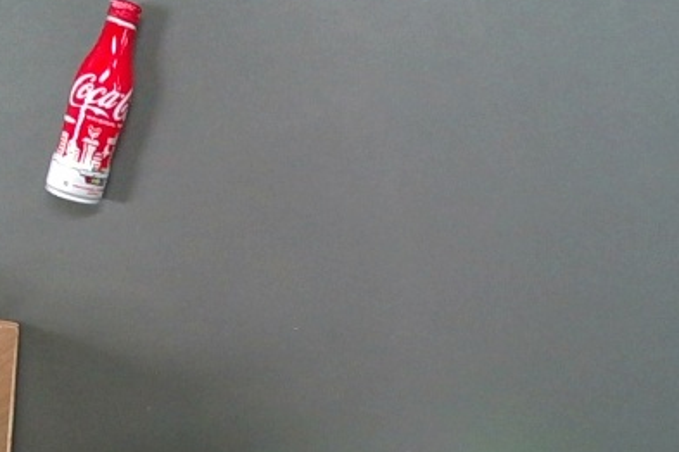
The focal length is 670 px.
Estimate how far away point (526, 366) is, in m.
0.690
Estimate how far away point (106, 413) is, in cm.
70.3
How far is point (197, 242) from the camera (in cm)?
66.7
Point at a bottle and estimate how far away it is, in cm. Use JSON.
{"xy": [94, 118], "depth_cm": 59.9}
